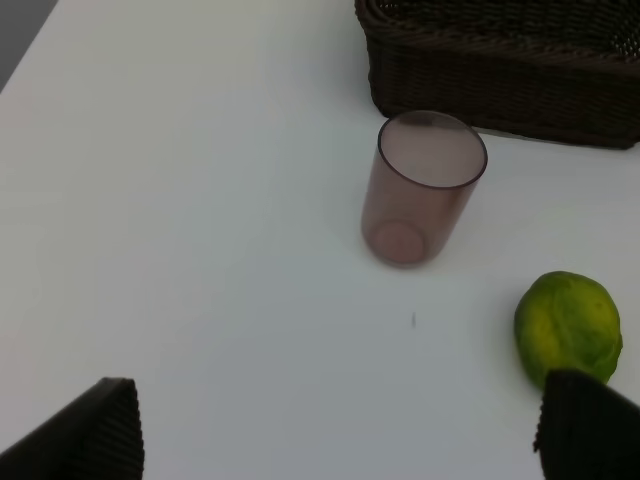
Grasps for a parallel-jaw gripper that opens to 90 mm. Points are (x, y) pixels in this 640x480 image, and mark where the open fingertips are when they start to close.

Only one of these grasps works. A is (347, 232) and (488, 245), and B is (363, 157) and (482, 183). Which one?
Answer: B

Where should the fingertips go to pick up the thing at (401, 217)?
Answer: [[355, 157], [489, 201]]

